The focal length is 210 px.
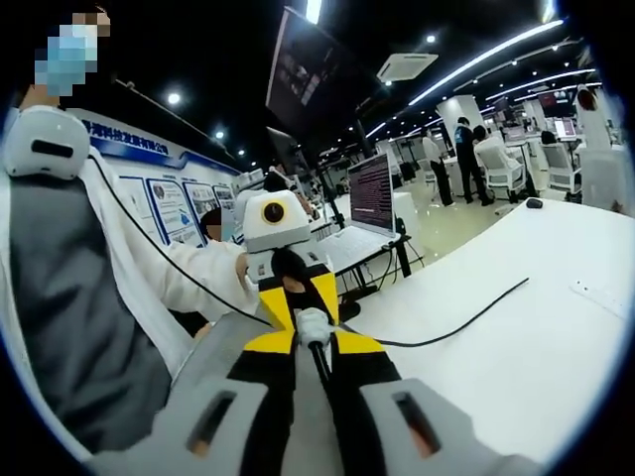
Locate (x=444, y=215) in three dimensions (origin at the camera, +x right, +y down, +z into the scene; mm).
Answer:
(2124, -387, 3018)

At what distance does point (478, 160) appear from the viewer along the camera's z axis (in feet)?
6.594

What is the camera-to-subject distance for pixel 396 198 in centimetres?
193.6

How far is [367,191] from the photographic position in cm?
69.3

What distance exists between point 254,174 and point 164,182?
257.6 centimetres

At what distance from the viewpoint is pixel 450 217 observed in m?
2.815

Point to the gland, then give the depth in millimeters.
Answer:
(312, 326), 118 millimeters

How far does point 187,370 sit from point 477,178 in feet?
12.392

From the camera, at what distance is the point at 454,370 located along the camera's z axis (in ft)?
0.834

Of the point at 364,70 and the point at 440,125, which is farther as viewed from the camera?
the point at 440,125

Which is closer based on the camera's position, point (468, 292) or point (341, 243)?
point (468, 292)

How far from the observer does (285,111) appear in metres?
0.728

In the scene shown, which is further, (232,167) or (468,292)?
(232,167)

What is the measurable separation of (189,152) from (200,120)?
1.938 ft

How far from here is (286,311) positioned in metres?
0.137

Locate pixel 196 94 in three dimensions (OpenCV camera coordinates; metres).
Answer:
(-1.671, -1.995, 2.010)

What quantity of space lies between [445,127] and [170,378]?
6.776 metres

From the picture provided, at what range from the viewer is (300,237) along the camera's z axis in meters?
0.241

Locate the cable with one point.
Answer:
[447,336]
